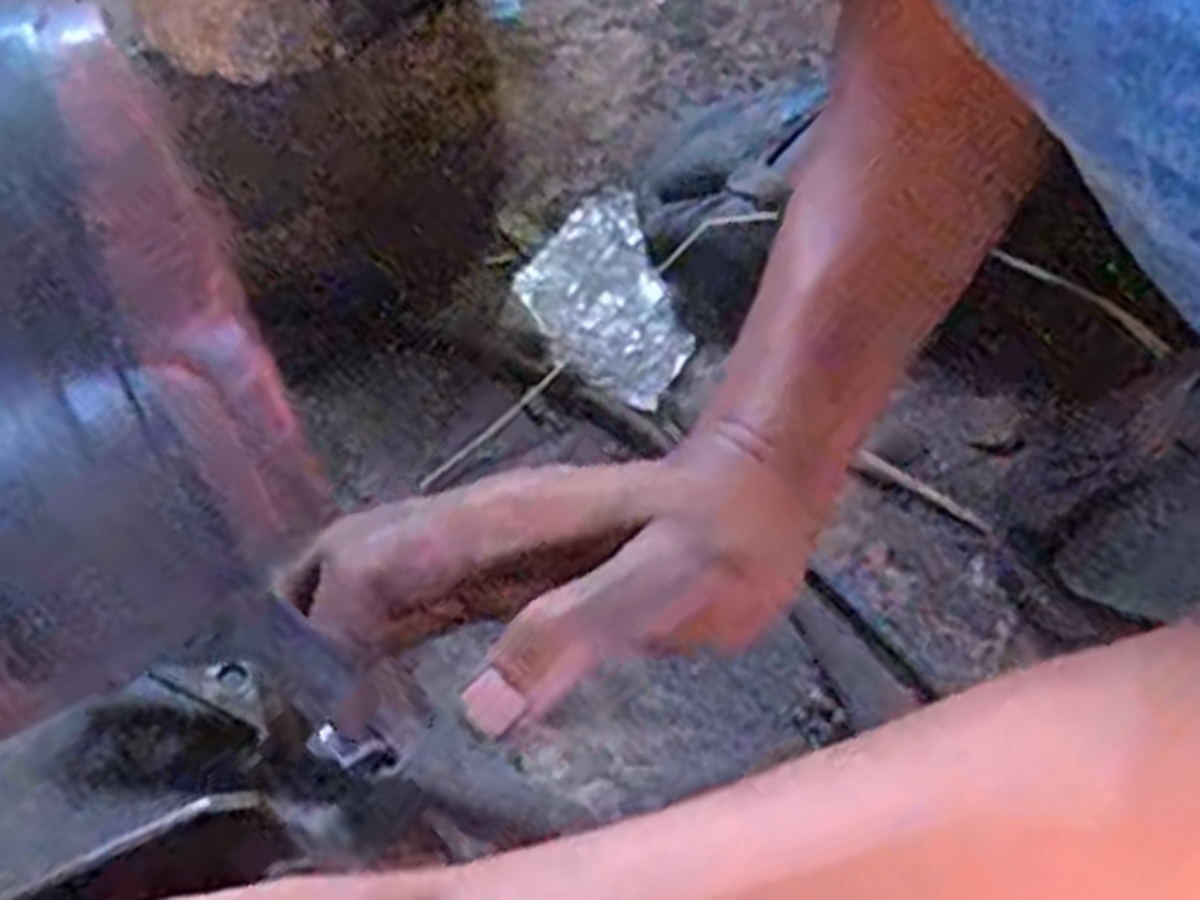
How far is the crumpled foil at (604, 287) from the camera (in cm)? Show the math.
Edges: (571, 212), (656, 413)
True size ≈ 10.1 cm
Apparent size = √((656 − 571)² + (413 − 212)²) = 218 px
Focal length ≈ 1230 px
Distance = focal length × true size ÷ apparent size = 1230 × 10.1 ÷ 218 = 57.0 cm
